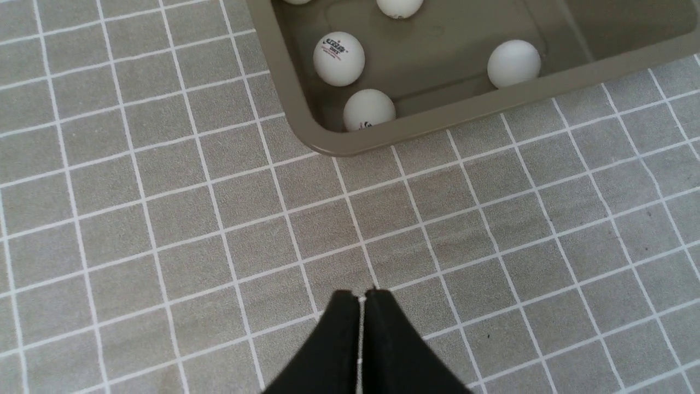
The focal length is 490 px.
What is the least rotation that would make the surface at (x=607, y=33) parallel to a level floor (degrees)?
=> 71
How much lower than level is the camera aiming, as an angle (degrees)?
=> 72
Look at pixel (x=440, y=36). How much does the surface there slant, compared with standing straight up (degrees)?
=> 89
